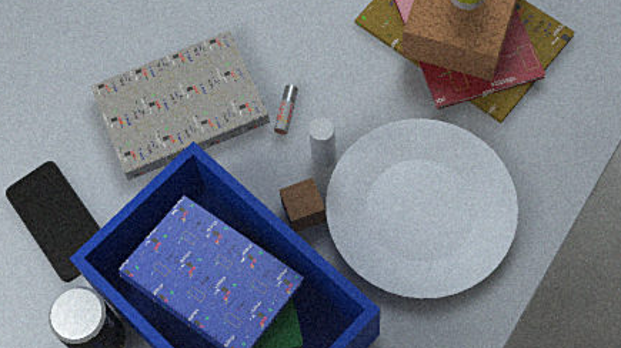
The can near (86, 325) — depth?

Approximately 1.25 meters.

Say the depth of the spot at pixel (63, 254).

Approximately 1.40 meters.

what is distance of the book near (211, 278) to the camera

Approximately 1.28 meters.

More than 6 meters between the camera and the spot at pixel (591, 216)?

No.

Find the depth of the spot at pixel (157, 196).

Approximately 1.32 meters.

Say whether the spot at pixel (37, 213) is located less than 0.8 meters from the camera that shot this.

No.

